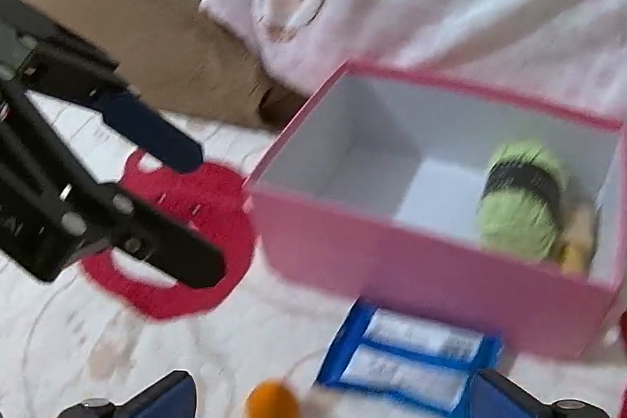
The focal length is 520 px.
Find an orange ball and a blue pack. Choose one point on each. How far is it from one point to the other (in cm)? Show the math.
Orange ball: at (272, 406), depth: about 34.7 cm
Blue pack: at (412, 361), depth: about 38.7 cm
Difference in the image plane: about 10.5 cm
Depth difference = 38.7 - 34.7 = 4.0 cm
Distance = sqrt(difference in the image plane^2 + depth difference^2) = sqrt(10.5^2 + 4.0^2) = 11.2 cm
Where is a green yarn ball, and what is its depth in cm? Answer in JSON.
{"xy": [524, 200], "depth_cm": 41.1}
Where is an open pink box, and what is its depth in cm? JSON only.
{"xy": [409, 259], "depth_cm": 36.8}
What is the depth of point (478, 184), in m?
0.519
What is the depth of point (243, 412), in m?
0.386
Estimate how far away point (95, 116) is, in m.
0.691
